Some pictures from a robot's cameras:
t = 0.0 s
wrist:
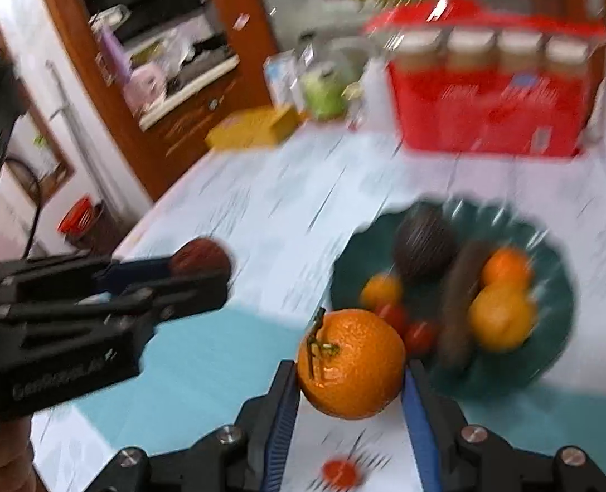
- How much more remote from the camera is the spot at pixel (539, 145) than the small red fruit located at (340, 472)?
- 181 mm
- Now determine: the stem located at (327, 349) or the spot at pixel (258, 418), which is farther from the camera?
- the stem located at (327, 349)
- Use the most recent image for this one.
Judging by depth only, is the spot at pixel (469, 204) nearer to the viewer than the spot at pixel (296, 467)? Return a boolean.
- false
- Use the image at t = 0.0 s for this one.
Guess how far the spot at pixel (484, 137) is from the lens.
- 415 mm
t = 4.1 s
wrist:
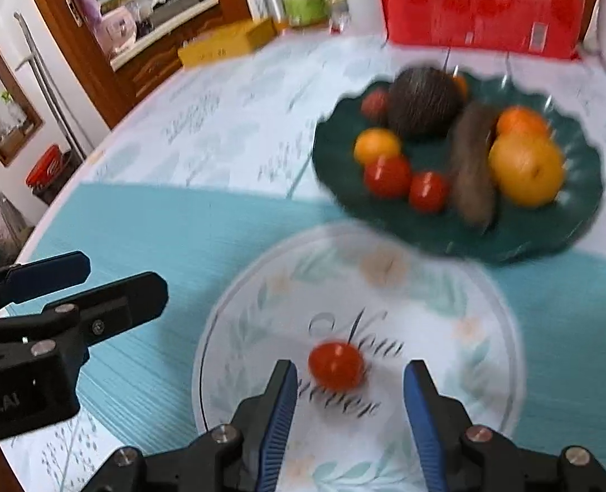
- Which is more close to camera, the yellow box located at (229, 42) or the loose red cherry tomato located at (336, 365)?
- the loose red cherry tomato
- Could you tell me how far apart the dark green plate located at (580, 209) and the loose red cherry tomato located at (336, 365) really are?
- 188 mm
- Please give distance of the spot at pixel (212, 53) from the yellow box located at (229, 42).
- 50 mm
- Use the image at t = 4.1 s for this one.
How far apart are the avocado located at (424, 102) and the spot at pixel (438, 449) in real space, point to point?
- 238 mm
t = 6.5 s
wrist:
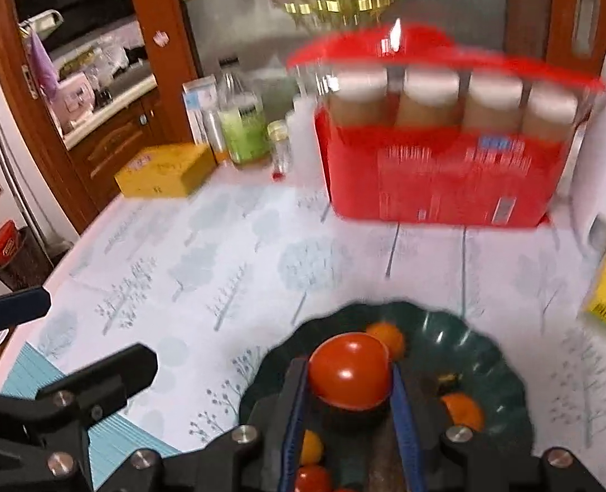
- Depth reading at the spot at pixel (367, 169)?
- 349 mm
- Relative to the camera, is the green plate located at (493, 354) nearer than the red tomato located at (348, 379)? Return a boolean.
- false
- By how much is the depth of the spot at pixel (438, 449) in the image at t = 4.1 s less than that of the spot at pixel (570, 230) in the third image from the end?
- 238 mm
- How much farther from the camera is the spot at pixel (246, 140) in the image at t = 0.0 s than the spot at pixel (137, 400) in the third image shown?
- 366 mm
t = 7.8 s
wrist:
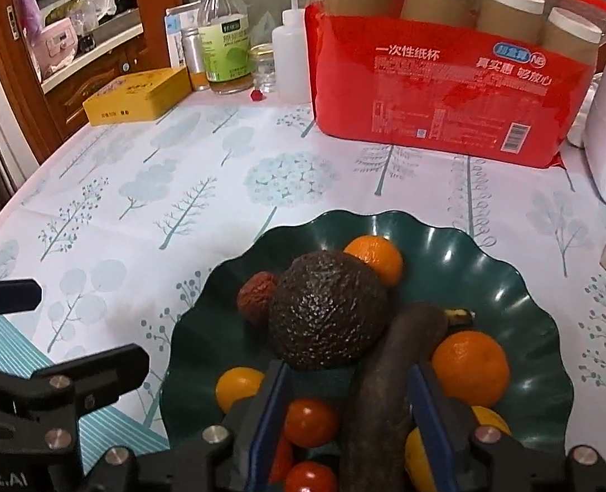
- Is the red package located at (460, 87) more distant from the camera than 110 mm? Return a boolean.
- true
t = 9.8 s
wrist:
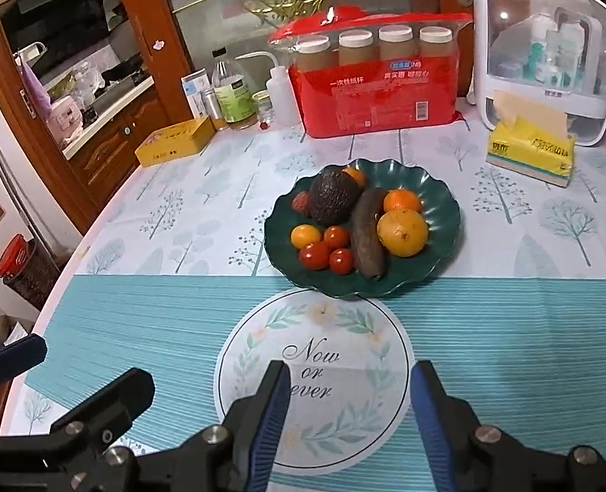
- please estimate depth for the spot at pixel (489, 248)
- 352 mm
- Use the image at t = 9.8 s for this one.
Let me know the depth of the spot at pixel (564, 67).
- 379 mm
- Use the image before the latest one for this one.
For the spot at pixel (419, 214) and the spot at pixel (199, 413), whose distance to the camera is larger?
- the spot at pixel (419, 214)
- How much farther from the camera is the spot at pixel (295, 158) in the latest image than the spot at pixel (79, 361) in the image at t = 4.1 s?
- 505 mm
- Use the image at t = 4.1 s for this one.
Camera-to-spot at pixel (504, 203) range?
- 206 mm
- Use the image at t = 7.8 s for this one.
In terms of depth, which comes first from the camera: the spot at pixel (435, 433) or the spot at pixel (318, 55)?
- the spot at pixel (435, 433)
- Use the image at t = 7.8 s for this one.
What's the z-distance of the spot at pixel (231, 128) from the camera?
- 394 mm
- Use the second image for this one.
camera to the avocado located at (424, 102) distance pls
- 232 mm
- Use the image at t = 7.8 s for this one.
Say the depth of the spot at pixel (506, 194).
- 284 mm
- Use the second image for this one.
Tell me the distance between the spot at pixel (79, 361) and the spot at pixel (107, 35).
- 1549 mm
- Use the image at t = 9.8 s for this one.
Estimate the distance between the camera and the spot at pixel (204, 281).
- 430 mm
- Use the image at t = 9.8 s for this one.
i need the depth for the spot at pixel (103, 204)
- 1398 mm
